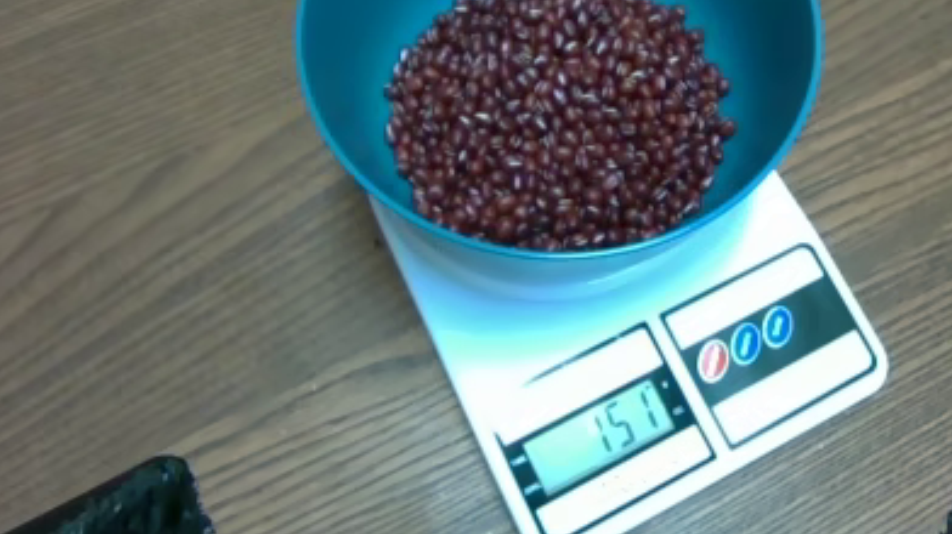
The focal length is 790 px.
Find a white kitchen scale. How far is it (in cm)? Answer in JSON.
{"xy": [649, 372], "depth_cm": 29.2}
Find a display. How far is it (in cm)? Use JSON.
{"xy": [622, 421], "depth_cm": 28.7}
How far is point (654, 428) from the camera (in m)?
0.29
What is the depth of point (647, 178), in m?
0.28
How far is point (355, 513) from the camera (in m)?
0.29
